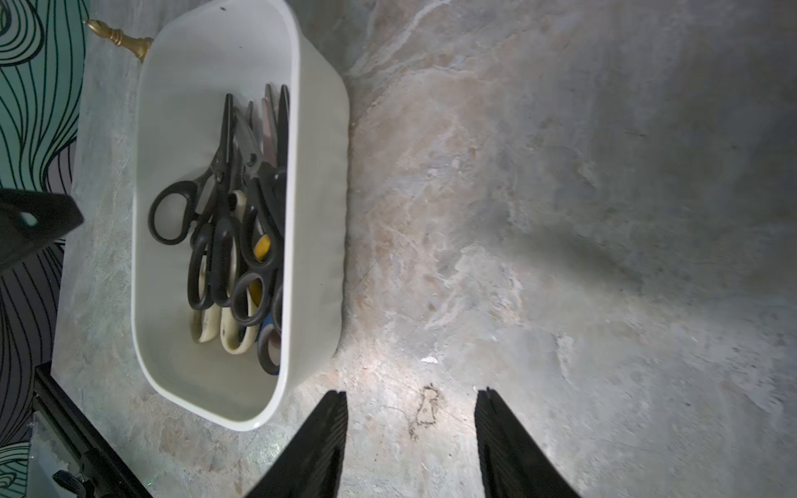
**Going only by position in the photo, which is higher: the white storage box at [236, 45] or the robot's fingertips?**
The white storage box at [236, 45].

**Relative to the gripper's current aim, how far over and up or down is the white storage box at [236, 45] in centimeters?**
Left by 13.0 centimeters and up by 12.0 centimeters.

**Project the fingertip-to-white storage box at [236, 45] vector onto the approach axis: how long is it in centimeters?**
Roughly 18.8 centimeters.

